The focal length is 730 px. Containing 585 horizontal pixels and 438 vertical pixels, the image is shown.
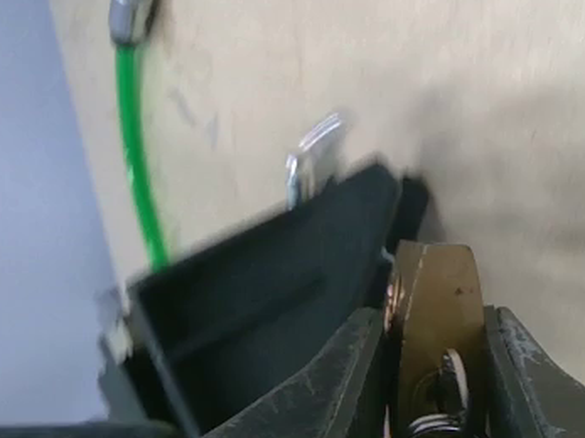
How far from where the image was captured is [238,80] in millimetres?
366

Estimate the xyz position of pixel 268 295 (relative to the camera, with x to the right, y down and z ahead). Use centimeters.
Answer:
(-0.6, 2.2, 21.7)

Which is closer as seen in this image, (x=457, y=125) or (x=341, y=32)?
(x=457, y=125)

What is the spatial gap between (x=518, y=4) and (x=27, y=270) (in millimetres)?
701

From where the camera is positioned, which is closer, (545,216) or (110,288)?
(545,216)

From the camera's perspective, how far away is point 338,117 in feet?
0.954

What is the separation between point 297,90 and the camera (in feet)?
1.030

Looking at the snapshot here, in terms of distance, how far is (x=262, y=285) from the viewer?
0.218 meters

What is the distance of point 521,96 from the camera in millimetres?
197

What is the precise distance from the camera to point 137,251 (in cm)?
65.4

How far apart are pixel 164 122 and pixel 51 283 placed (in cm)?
39.1

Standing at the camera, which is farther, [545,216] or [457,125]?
[457,125]

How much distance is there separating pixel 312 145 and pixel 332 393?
22.6 centimetres

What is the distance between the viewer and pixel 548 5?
0.179 metres

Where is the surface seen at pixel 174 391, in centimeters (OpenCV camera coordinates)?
(-3.0, 4.6, 20.9)

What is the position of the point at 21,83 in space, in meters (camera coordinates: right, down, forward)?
(-0.249, -0.128, 0.750)

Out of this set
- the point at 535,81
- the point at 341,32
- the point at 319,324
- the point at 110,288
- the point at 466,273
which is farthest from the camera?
the point at 110,288

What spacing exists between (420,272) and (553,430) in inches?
2.06

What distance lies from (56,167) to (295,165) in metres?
0.520

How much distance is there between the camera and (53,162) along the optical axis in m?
0.784

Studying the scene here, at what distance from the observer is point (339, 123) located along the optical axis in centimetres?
29.1

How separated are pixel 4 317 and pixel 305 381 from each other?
763 mm

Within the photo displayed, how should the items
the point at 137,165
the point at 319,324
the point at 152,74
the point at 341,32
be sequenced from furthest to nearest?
the point at 137,165 > the point at 152,74 > the point at 341,32 > the point at 319,324
